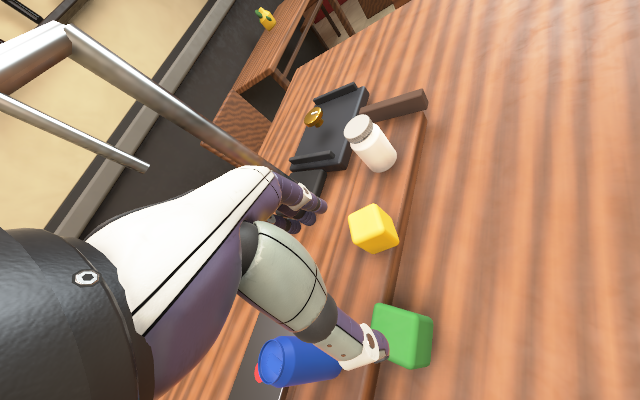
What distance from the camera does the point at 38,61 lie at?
26.0 cm

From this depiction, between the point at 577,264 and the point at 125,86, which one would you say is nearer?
the point at 577,264

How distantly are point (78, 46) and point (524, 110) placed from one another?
67.3cm

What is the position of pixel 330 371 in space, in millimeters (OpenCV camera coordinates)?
(14, 233, 305)

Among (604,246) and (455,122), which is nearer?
(604,246)

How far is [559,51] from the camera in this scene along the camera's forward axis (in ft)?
1.24

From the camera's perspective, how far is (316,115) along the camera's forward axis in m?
0.60

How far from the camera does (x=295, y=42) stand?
8.373 feet

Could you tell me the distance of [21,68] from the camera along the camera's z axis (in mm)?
243

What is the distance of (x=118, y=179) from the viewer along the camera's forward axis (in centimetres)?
147.6

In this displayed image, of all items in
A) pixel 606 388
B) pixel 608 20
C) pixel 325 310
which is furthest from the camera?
pixel 608 20

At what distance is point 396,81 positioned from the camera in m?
0.60

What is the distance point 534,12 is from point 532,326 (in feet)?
1.86

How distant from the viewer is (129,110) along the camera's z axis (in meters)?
2.26

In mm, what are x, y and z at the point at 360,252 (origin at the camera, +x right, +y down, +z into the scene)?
(72, 94, 401)

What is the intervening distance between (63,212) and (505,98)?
9.810ft

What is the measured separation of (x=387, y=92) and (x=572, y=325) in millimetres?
569

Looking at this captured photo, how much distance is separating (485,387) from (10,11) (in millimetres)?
3414

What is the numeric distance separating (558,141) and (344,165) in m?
0.37

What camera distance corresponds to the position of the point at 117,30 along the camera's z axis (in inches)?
85.87

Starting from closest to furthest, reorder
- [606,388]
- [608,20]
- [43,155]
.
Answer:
1. [606,388]
2. [608,20]
3. [43,155]

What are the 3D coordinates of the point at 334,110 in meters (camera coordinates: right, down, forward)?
(0.043, -0.265, 0.665)

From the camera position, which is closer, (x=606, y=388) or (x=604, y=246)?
(x=606, y=388)
